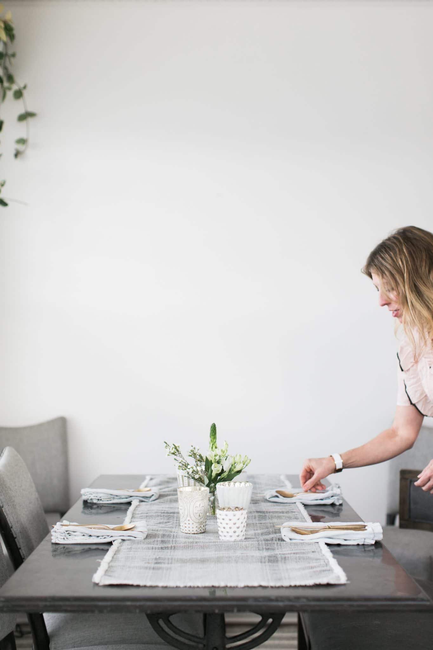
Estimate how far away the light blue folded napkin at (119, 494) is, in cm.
190.0
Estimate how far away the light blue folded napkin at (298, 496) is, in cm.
187.8
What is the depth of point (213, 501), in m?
1.714
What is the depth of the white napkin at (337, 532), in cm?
144.2
